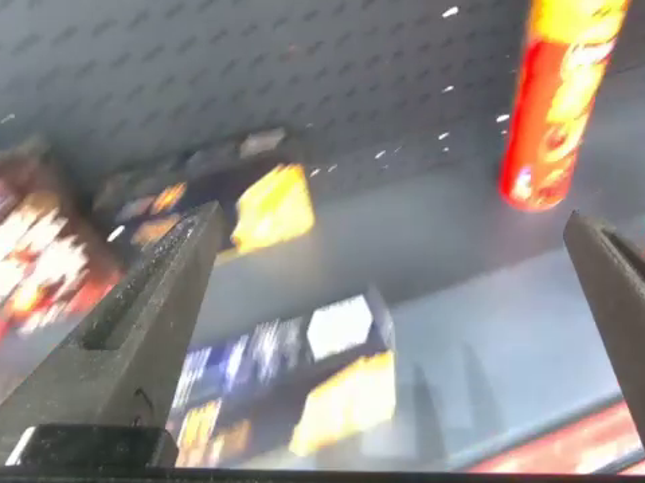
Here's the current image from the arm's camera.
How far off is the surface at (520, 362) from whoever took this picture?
32 cm

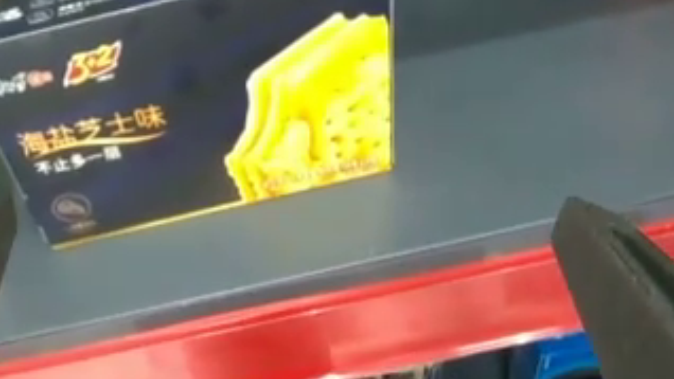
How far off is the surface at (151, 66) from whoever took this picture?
26 cm

